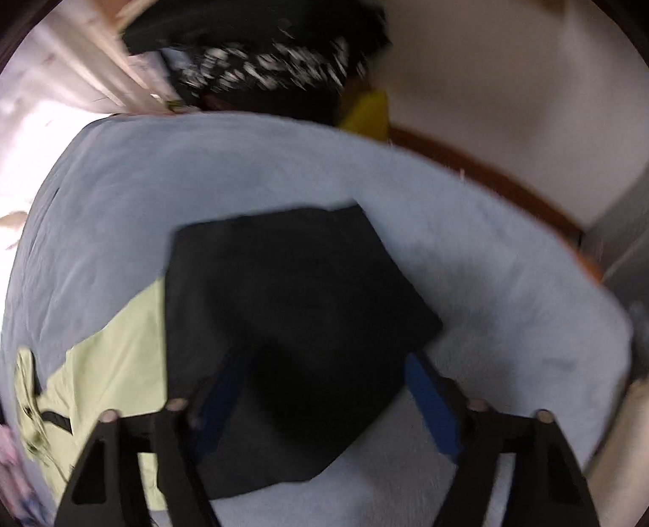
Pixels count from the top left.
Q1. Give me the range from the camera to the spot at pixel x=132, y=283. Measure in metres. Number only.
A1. 0.207

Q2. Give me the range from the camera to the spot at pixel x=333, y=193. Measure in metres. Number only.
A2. 0.197

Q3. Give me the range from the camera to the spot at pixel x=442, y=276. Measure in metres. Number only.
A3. 0.162

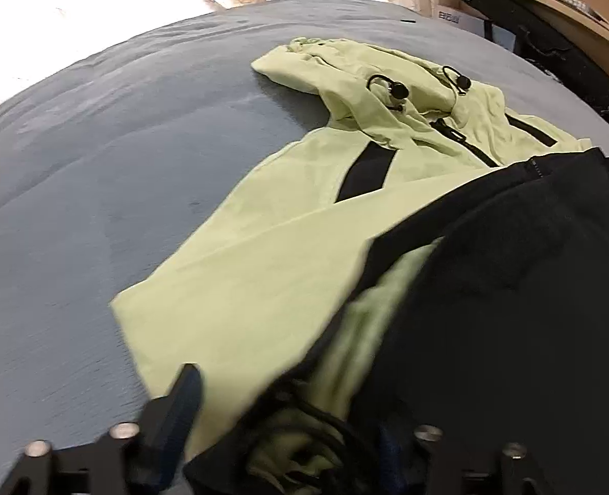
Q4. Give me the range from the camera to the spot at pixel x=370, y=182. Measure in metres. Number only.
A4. 0.199

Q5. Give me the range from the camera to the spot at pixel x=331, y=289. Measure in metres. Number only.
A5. 0.146

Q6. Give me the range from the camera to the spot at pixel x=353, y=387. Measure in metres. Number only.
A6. 0.112

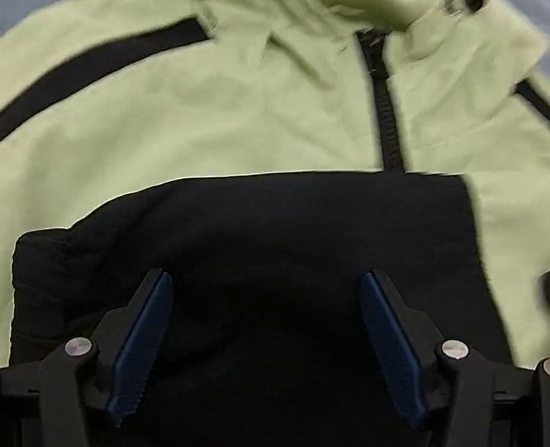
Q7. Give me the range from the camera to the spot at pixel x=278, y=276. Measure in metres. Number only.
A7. 0.119

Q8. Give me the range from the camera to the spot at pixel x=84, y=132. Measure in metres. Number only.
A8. 0.133

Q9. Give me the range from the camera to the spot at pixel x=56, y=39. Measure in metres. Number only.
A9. 0.146

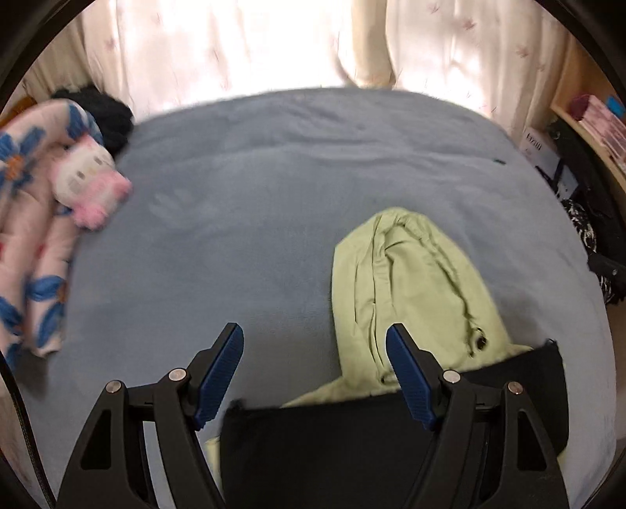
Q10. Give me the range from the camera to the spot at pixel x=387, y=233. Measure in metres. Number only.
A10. 0.348

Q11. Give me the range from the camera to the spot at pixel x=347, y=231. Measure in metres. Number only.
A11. 0.373

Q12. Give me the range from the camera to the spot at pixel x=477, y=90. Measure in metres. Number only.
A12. 0.653

